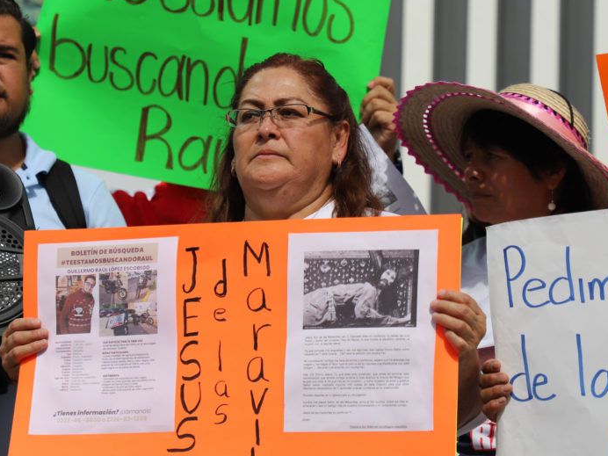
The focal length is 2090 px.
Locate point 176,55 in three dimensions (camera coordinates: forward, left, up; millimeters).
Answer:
(6489, 398, 536)

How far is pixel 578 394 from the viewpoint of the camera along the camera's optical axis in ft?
12.9

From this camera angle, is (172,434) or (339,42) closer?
(172,434)

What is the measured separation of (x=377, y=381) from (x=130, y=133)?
8.62 ft

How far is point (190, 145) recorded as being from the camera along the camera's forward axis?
637cm

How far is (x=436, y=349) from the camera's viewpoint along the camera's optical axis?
12.8 ft

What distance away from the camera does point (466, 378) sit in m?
4.12

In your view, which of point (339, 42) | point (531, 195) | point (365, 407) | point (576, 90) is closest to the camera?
point (365, 407)

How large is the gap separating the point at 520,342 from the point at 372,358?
0.32 m

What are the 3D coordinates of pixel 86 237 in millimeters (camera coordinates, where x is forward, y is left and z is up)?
(4316, 450, -20)

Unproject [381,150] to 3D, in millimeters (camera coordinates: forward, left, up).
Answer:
(5858, -218, 217)

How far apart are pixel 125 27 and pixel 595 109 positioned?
3100 millimetres

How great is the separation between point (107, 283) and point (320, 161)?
755 mm

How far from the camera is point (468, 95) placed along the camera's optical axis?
17.2 feet

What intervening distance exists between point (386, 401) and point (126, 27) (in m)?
2.88

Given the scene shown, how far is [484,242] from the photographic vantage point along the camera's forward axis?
18.1 feet

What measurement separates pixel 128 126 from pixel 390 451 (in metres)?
2.74

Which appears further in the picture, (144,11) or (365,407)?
(144,11)

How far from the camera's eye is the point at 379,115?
6135 mm

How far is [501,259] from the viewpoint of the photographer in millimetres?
4160

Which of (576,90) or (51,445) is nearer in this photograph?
(51,445)

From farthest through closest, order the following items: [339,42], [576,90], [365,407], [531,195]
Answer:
[576,90] > [339,42] > [531,195] > [365,407]

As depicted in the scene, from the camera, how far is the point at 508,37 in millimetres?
9025
